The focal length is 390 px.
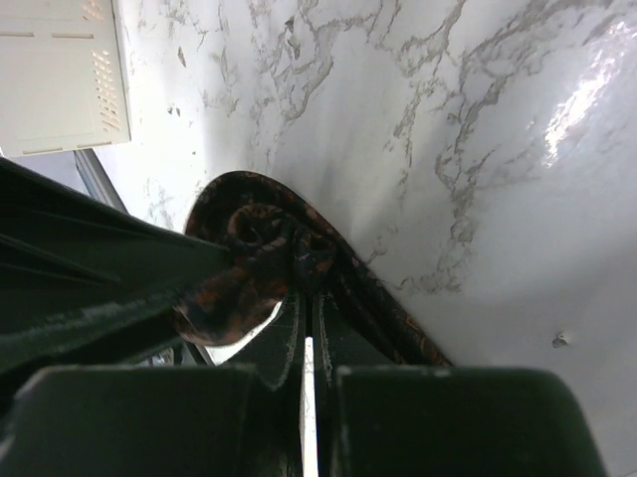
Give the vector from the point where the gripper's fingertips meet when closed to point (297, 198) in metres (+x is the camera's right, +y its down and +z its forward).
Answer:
(-0.006, -0.037, 0.004)

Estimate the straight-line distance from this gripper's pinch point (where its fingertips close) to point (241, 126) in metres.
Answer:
0.08

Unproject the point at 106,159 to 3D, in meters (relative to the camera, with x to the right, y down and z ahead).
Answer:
(-0.236, -0.090, 0.433)

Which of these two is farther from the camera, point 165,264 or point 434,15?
point 165,264

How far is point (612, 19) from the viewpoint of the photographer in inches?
2.62

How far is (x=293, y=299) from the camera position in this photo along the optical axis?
0.408 ft

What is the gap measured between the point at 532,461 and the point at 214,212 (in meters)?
0.16

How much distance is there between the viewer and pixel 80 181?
24.20 inches

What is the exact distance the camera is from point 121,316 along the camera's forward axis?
0.362 ft

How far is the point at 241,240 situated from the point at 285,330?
0.197ft

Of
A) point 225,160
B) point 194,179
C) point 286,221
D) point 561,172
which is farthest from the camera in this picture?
point 194,179

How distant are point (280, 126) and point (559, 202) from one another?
0.10 metres

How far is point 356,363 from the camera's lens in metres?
0.08

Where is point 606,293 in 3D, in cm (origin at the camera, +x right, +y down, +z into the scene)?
(5.9, 1.1, 7.8)

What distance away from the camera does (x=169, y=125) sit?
24.7cm

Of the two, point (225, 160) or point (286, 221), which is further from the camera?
point (225, 160)

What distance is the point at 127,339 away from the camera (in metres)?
0.13

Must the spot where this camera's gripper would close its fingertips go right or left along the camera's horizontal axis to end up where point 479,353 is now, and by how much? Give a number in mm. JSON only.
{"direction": "right", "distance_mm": 47}

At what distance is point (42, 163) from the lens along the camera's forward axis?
59.7 centimetres

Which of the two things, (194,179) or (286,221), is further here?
(194,179)

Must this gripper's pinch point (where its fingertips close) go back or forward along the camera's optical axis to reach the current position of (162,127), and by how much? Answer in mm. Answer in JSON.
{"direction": "forward", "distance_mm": 111}

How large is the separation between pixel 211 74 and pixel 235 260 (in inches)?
3.92

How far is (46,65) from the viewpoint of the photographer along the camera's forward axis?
0.27 metres

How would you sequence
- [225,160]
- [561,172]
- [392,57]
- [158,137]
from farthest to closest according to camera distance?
[158,137], [225,160], [392,57], [561,172]

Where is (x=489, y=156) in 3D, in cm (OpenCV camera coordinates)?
(4.0, -1.9, 9.0)

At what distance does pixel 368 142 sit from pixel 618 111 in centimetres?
6.3

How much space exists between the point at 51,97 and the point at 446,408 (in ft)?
1.12
